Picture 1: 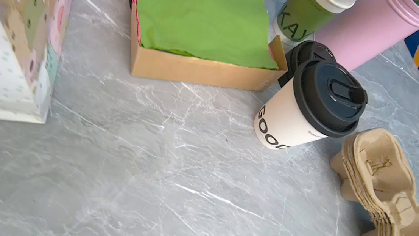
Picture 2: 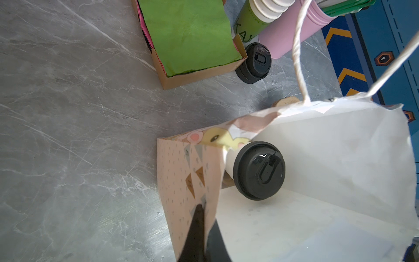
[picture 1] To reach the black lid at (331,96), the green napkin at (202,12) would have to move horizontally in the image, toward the right.
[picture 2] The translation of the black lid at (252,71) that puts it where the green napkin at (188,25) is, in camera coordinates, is 158 mm to the left, 74 mm up and 54 mm back.
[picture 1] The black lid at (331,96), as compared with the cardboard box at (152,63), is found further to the right in the image.
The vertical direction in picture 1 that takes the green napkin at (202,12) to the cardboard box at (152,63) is down.
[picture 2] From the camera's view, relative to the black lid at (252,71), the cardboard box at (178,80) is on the left.
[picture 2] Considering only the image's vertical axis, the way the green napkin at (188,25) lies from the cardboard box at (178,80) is up.
